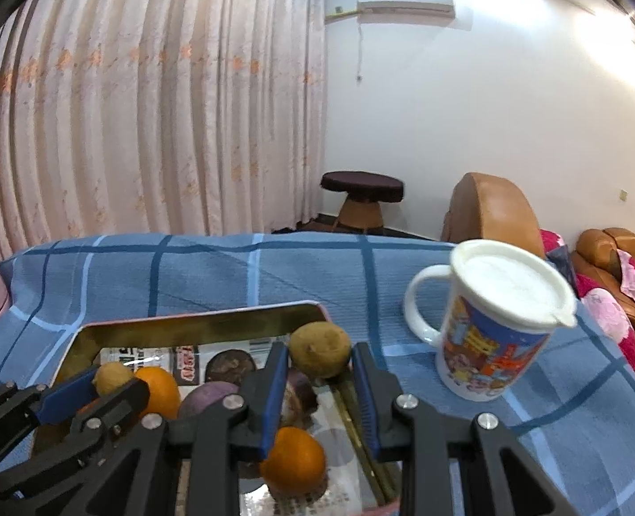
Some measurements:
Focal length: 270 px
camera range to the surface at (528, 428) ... 12.5 centimeters.
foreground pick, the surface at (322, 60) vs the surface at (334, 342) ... The surface at (334, 342).
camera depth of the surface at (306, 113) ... 201.6 centimeters.
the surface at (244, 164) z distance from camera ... 159.9 centimeters.
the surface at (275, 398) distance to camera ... 8.1 centimeters.
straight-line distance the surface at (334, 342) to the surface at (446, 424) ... 6.0 centimeters.
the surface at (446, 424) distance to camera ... 6.6 centimeters.
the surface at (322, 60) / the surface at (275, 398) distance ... 254.9 centimeters.
